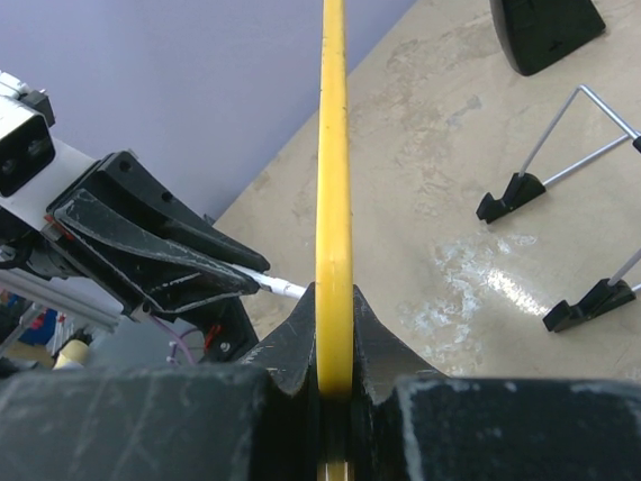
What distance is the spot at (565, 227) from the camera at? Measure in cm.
42.9 cm
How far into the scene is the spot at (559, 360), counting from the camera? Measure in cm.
37.1 cm
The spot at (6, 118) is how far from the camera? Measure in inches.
9.4 in
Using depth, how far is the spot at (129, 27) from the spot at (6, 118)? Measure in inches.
23.6 in
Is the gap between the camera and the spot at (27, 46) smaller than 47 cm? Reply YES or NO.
NO
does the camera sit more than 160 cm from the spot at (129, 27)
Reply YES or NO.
NO
